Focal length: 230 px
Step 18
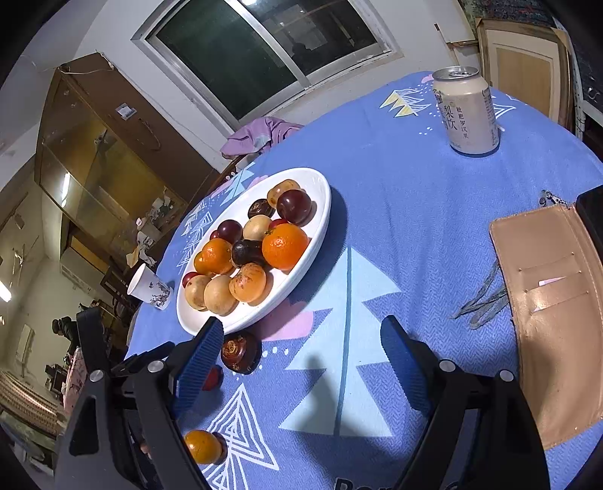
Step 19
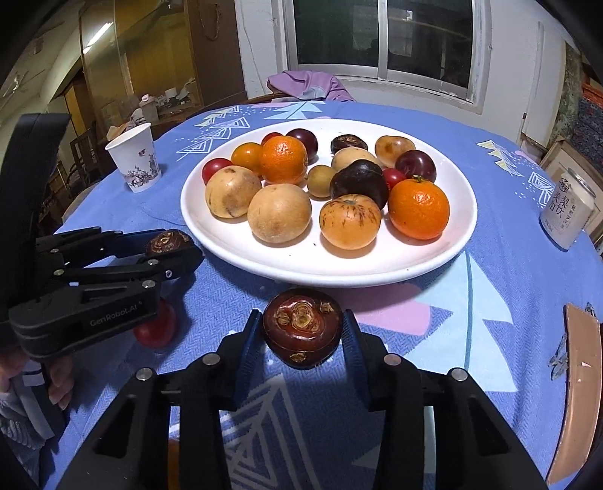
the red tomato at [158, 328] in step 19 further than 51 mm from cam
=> Yep.
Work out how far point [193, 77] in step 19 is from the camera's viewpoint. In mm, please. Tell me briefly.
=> Depth: 772 mm.
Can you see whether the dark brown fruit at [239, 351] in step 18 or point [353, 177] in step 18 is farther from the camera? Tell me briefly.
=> Point [353, 177] in step 18.
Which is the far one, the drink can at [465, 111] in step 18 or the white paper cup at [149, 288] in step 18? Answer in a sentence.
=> The white paper cup, it's more distant.
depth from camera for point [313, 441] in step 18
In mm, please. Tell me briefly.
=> Estimated at 126 mm.
